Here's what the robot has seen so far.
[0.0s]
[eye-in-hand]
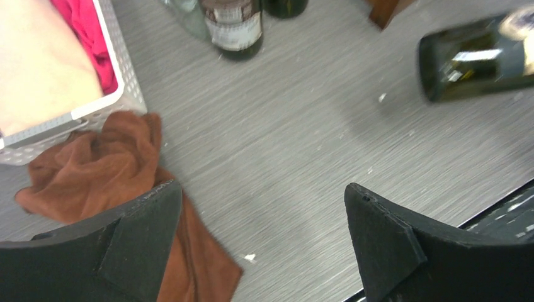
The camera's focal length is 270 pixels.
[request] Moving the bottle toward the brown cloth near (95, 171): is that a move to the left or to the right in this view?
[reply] Left.
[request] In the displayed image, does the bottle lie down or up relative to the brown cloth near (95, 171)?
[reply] Up.
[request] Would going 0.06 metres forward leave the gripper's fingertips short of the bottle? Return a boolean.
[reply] True
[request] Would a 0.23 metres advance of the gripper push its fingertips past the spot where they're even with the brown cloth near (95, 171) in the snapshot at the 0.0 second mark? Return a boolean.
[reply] True
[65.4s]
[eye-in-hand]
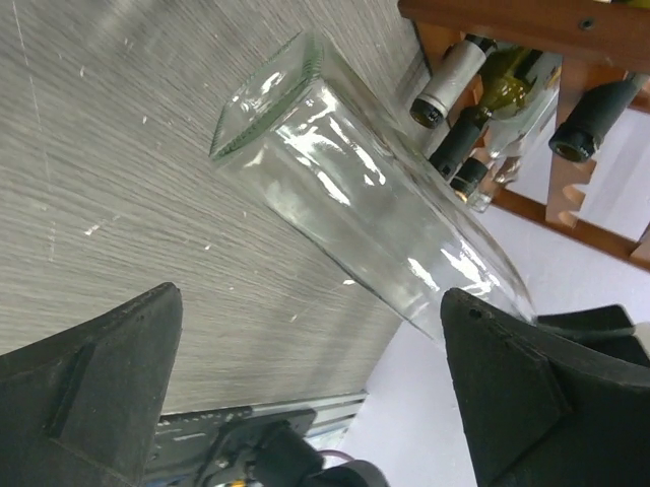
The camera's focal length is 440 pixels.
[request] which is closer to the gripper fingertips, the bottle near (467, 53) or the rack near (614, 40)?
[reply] The rack.
